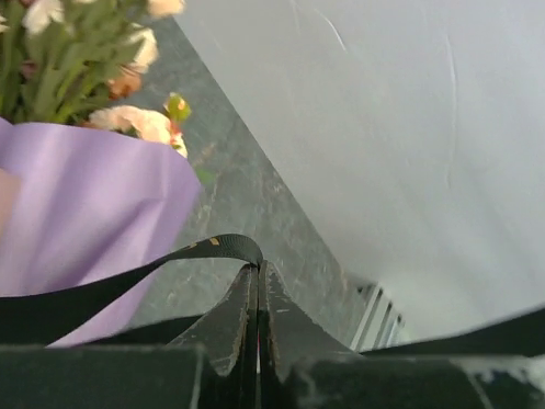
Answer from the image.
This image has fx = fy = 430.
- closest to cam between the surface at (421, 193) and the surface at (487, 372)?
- The surface at (487, 372)
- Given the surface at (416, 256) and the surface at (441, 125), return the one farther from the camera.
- The surface at (416, 256)
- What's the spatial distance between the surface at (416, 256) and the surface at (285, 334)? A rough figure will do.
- ~24 inches
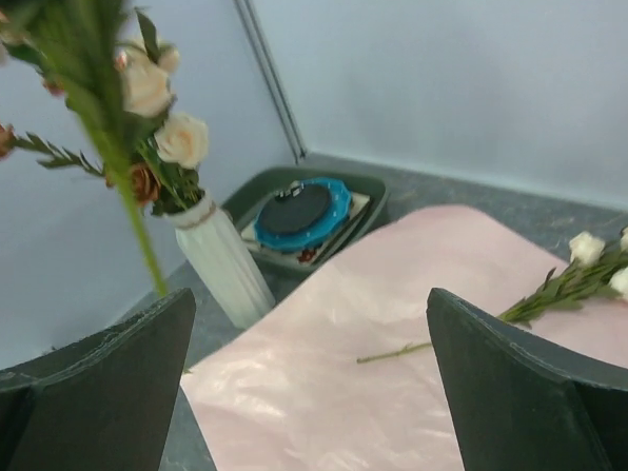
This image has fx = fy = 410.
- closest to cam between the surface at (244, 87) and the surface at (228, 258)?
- The surface at (228, 258)
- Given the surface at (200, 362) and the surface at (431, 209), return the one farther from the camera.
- The surface at (431, 209)
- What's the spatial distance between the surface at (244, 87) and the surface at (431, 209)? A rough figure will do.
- ~21 inches
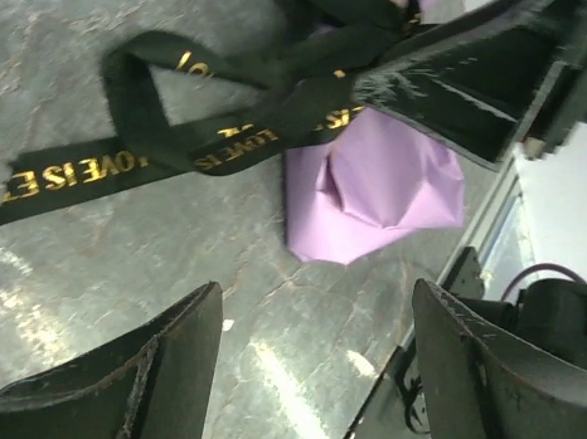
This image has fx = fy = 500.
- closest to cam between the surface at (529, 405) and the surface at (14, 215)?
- The surface at (529, 405)
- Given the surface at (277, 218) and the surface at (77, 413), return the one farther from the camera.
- The surface at (277, 218)
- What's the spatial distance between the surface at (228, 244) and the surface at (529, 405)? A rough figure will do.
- ~9 inches
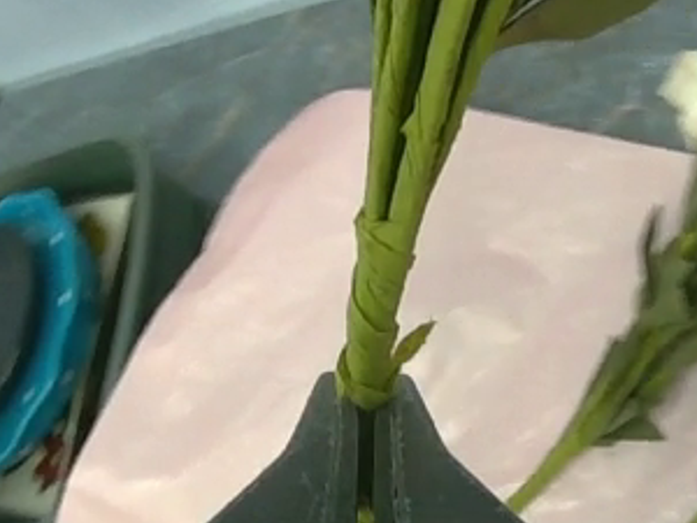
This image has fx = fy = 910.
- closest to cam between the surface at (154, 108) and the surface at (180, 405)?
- The surface at (180, 405)
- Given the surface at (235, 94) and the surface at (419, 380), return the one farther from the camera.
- The surface at (235, 94)
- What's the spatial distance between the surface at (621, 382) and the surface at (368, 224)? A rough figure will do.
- ~11 inches
